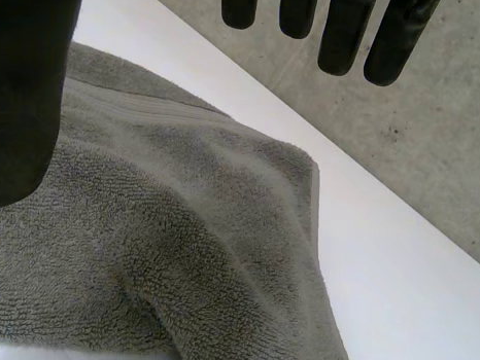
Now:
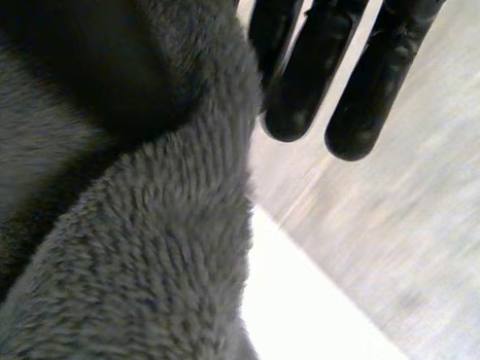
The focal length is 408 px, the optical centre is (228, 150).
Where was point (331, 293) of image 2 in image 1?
[322, 140]
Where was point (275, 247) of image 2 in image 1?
[270, 105]
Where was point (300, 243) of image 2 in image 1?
[291, 102]
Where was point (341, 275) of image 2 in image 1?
[329, 124]
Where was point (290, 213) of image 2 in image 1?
[281, 76]
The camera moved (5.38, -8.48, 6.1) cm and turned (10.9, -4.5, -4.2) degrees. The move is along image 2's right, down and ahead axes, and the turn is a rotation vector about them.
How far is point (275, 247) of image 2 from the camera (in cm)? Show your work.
In image 1: (270, 105)
Lens distortion: small
With the camera's turn undone = (270, 105) rotated by (-10.9, 4.5, 4.2) degrees = (303, 187)
Parallax in y = 187 - 247 = -60 px
Pixels from centre = 187 - 150 = 37 px
Depth = (focal length · move down - pixels from centre · move ahead) / parallax = (408 · (-8.48) - 37 · 6.1) / (-60) = (-3459.84 - 225.7) / (-60) = -3685.54 / (-60) = 61.4 cm
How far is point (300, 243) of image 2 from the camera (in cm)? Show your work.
In image 1: (291, 102)
Lens distortion: small
With the camera's turn undone = (291, 102) rotated by (-10.9, 4.5, 4.2) degrees = (325, 186)
Parallax in y = 186 - 243 = -57 px
Pixels from centre = 186 - 150 = 36 px
Depth = (focal length · move down - pixels from centre · move ahead) / parallax = (408 · (-8.48) - 36 · 6.1) / (-57) = (-3459.84 - 219.6) / (-57) = -3679.44 / (-57) = 64.6 cm
